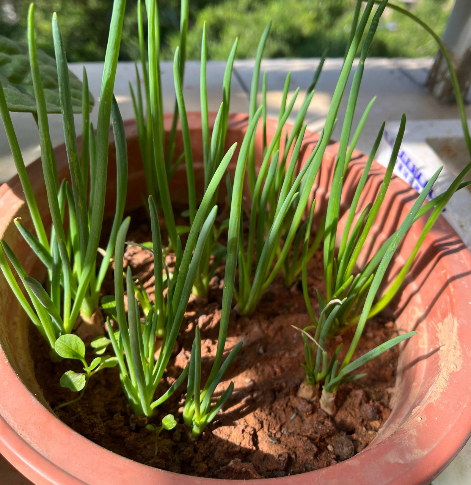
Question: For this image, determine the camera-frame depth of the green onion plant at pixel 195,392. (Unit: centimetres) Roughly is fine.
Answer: Approximately 30 centimetres.

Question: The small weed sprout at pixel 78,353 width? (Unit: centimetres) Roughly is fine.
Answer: Approximately 3 centimetres.

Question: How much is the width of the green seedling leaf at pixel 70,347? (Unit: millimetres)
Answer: Approximately 16 millimetres.

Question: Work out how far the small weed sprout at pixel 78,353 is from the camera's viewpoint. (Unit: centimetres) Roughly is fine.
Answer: Approximately 33 centimetres.

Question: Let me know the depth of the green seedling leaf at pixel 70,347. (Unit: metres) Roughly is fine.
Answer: Approximately 0.32 metres.

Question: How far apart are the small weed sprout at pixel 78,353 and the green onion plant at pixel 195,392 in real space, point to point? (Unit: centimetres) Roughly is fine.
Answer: Approximately 7 centimetres.

